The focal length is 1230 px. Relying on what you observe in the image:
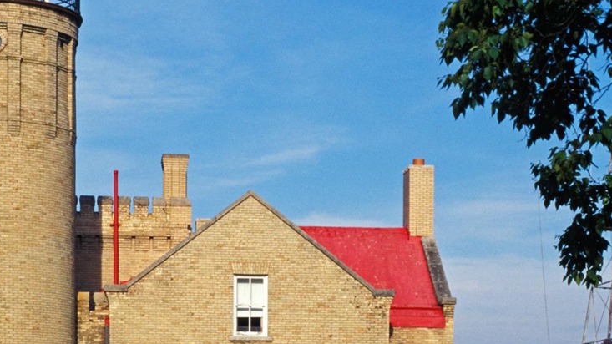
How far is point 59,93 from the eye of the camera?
38.2 m

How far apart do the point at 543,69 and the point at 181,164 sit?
26.2 metres

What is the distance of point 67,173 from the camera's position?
38.2 metres

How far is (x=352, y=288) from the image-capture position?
37.4 metres

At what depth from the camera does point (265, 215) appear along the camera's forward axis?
37.6 metres

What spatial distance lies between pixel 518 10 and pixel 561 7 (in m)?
0.59

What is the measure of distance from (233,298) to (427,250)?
8259mm

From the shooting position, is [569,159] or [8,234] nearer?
[569,159]

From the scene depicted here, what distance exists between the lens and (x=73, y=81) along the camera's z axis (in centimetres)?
3912

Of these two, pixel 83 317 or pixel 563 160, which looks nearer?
pixel 563 160

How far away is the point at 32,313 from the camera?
36314 mm

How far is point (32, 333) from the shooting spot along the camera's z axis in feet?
119

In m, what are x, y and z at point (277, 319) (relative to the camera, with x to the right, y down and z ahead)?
(-0.86, 4.45, 37.18)

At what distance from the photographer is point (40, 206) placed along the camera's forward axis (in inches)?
1456

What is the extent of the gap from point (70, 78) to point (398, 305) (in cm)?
1272

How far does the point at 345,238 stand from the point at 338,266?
17.6ft

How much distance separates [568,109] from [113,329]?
21.2m

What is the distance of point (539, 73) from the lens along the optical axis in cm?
1810

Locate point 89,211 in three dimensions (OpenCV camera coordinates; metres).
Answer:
(-7.36, 1.35, 41.72)

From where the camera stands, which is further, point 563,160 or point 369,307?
point 369,307

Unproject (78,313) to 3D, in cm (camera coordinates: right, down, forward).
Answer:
(-718, 448, 3872)
